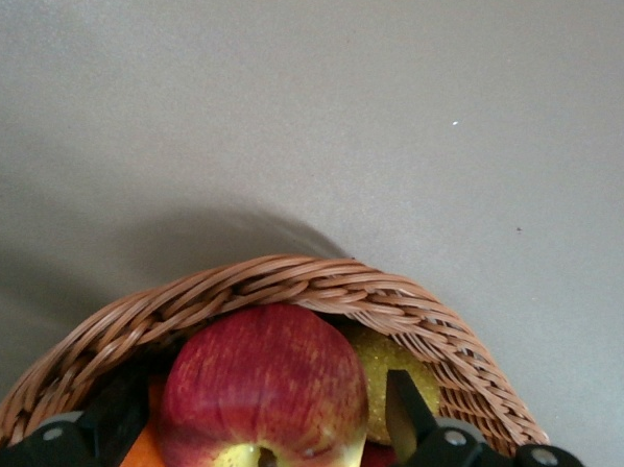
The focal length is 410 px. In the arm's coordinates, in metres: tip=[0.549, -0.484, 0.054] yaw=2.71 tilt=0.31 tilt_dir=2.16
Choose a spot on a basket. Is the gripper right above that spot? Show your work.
Basket: at (145, 324)
Where the gripper would land: (268, 392)
Offset right in the image ≈ -0.043 m
Offset up in the image ≈ 0.039 m
Image right, in the arm's axes = (cos(yaw), sin(yaw)) = (cos(2.71), sin(2.71)) = (-0.908, 0.418)
Image up, in the arm's axes = (-sin(yaw), cos(yaw)) = (-0.418, -0.908)
Move = offset right × image right + offset up × image up = -0.043 × (-0.908, 0.418) + 0.039 × (-0.418, -0.908) = (0.023, -0.053) m
Goal = tip + move = (0.549, -0.484) + (0.023, -0.053) = (0.572, -0.537) m
Length of the move = √(0.023² + (-0.053)²) = 0.058 m
Lined up (within 0.02 m)? 0.058 ≥ 0.02, so no
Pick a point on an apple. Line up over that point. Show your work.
Apple: at (265, 407)
Where the gripper would land: (268, 392)
Offset right in the image ≈ -0.009 m
Offset up in the image ≈ 0.026 m, ignoring height (the point only appears below the landing spot because of the viewpoint)
Image right, in the arm's axes = (cos(yaw), sin(yaw)) = (cos(2.71), sin(2.71)) = (-0.908, 0.418)
Image up, in the arm's axes = (-sin(yaw), cos(yaw)) = (-0.418, -0.908)
Move = offset right × image right + offset up × image up = -0.009 × (-0.908, 0.418) + 0.026 × (-0.418, -0.908) = (-0.003, -0.027) m
Goal = tip + move = (0.549, -0.484) + (-0.003, -0.027) = (0.546, -0.511) m
Length of the move = √((-0.003)² + (-0.027)²) = 0.027 m
Lined up before moving (within 0.02 m)? 0.027 ≥ 0.02, so no
